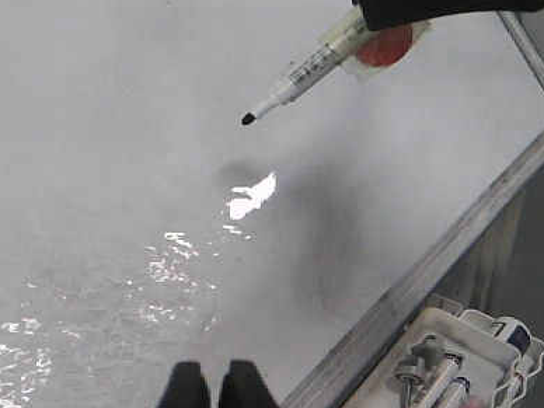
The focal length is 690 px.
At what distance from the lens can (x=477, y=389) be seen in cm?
58.2

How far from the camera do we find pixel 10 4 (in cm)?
31.6

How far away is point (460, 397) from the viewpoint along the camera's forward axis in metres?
0.562

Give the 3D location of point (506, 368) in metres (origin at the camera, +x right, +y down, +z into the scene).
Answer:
(0.200, 0.141, 0.615)

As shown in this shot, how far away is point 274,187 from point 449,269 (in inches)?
5.59

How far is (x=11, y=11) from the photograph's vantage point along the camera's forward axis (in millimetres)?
315

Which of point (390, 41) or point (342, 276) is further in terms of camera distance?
point (342, 276)

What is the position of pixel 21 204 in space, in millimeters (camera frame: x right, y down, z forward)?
(-107, 0, 289)

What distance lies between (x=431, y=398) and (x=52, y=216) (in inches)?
14.55

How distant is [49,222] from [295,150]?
161 millimetres

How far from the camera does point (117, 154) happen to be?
12.90 inches

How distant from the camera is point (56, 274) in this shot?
0.950 feet

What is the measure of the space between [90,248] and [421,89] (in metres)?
0.292

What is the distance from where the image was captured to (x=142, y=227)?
32.4 cm

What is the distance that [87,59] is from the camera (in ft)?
1.095

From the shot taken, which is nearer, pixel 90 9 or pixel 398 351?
pixel 90 9

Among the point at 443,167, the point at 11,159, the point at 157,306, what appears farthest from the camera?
the point at 443,167

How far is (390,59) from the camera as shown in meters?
0.329

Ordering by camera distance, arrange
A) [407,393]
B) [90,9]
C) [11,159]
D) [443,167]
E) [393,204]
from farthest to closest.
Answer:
1. [407,393]
2. [443,167]
3. [393,204]
4. [90,9]
5. [11,159]

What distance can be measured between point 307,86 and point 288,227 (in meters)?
0.087

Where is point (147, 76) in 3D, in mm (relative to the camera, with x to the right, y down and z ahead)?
(-64, -66, 355)

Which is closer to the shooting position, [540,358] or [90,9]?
[90,9]

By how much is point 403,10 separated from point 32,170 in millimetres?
173
